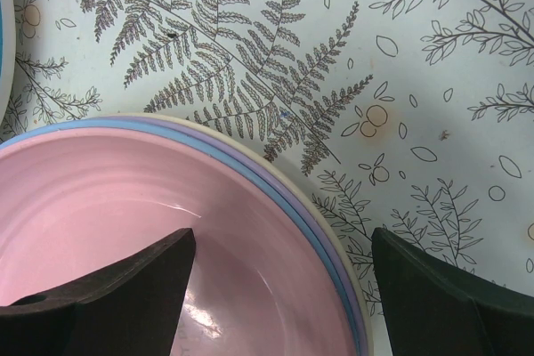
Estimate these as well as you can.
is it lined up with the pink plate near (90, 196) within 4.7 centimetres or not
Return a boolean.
False
